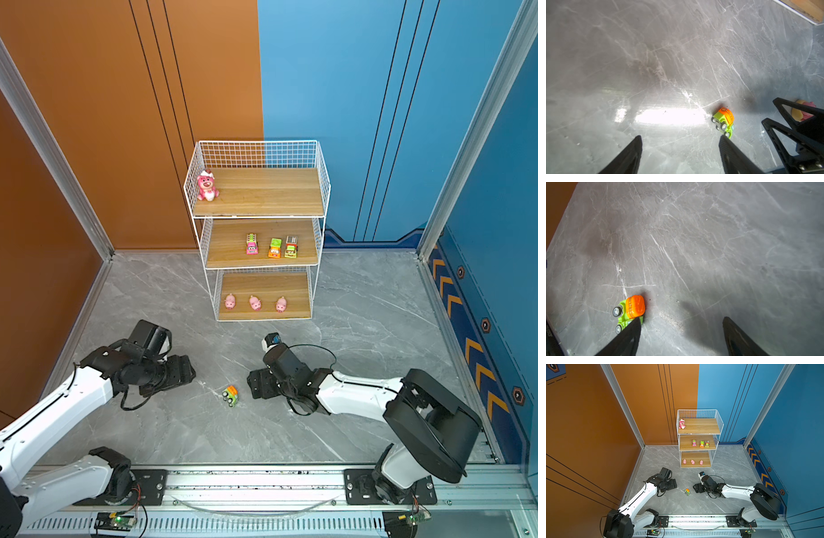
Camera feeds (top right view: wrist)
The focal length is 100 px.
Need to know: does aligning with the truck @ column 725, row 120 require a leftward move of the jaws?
No.
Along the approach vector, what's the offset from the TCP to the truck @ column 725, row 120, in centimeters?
8
